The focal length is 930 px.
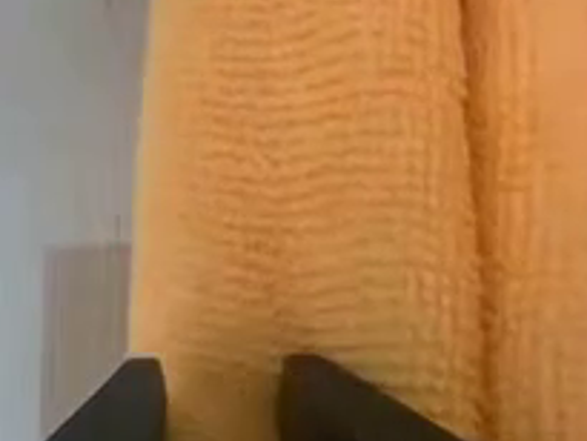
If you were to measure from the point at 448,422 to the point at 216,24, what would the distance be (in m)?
0.06

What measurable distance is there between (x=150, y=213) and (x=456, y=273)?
3.7cm

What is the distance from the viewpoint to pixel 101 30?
150 millimetres

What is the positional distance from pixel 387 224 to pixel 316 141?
13 mm

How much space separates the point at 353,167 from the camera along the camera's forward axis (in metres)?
0.11

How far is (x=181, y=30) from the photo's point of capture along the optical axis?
121 mm

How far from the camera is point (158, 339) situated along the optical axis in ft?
0.36

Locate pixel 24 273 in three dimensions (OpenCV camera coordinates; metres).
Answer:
(-0.043, 0.008, 0.143)

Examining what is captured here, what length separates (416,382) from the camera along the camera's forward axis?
103mm

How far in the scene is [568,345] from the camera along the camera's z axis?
0.11 meters

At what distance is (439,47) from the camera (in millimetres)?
114

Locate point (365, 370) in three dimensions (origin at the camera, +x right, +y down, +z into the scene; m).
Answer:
(0.007, 0.016, 0.105)

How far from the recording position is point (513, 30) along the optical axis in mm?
119

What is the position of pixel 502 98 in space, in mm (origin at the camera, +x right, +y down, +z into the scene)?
(24, -14, 116)

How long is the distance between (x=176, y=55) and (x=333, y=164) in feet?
0.09

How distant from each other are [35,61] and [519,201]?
8.3cm

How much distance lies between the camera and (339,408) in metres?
0.09
